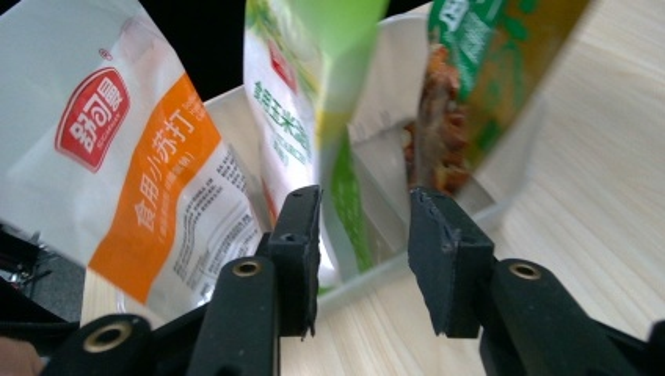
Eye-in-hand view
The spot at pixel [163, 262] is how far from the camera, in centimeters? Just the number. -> 15.1
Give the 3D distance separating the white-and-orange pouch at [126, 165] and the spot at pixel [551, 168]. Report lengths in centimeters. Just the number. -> 27.0
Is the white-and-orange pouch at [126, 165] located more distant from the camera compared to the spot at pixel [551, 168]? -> no
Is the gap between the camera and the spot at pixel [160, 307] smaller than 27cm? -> yes
